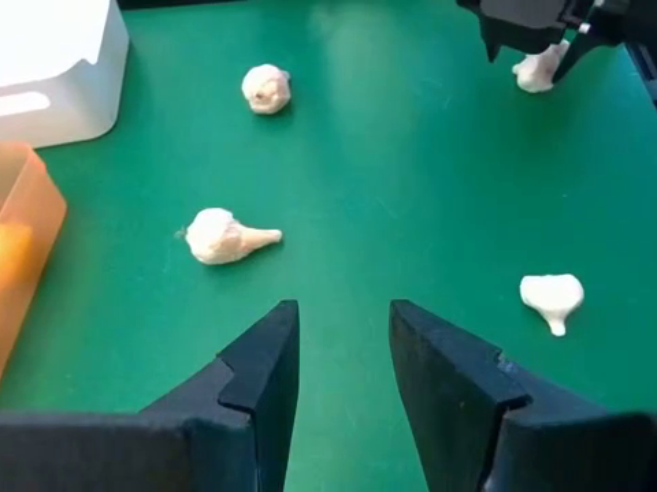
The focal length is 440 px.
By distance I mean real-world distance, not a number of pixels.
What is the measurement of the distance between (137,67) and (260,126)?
185 millimetres

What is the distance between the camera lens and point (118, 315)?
1.097 ft

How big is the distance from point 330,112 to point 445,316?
22.5 centimetres

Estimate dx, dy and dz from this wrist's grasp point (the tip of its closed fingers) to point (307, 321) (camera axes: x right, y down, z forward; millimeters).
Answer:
(-20, 35, 212)

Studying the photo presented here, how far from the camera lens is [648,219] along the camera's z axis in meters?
0.34

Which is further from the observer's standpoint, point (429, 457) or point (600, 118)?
point (600, 118)

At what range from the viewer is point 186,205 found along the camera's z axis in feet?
1.26

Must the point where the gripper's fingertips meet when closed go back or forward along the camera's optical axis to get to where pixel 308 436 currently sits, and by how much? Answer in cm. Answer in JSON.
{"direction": "forward", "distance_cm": 17.2}

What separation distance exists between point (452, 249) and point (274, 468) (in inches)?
11.53

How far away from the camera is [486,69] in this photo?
0.44 m

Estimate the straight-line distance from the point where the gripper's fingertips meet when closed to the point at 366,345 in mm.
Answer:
207

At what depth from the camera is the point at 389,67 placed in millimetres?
456

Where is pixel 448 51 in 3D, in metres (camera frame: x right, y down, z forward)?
(0.122, -0.200, 0.463)

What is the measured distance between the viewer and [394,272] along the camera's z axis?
33.7 centimetres

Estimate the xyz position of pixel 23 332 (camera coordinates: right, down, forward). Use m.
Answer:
(-0.239, 0.068, 0.332)

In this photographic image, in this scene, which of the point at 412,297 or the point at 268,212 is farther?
the point at 268,212

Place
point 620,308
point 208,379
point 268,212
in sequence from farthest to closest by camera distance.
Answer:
1. point 268,212
2. point 620,308
3. point 208,379

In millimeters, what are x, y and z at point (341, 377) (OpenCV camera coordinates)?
(8, 89, 300)

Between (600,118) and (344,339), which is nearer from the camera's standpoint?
(344,339)

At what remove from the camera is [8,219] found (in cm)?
31.7

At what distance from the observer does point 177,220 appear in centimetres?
37.7

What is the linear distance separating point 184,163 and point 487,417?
1.299 ft

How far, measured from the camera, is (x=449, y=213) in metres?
0.36

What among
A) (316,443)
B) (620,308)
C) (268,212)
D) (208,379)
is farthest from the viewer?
(268,212)

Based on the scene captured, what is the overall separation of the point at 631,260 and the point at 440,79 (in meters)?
0.23

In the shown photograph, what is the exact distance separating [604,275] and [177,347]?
31.1 cm

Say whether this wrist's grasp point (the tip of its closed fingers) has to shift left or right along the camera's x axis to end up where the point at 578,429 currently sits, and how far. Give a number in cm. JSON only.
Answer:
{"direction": "right", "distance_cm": 2.1}
